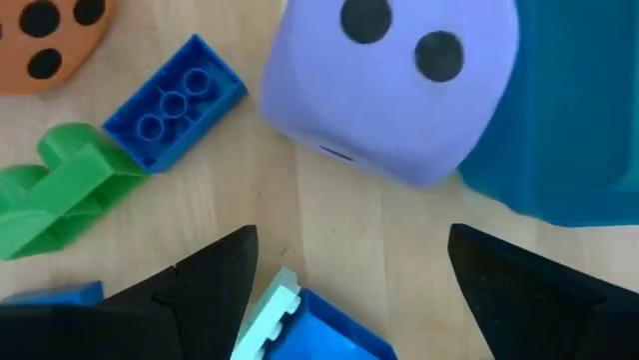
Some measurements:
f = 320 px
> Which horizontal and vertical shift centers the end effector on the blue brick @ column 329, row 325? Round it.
Left 0.01 meters and down 0.06 meters.
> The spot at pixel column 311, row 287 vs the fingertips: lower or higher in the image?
Lower.
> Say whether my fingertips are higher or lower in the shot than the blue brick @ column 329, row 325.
Higher.
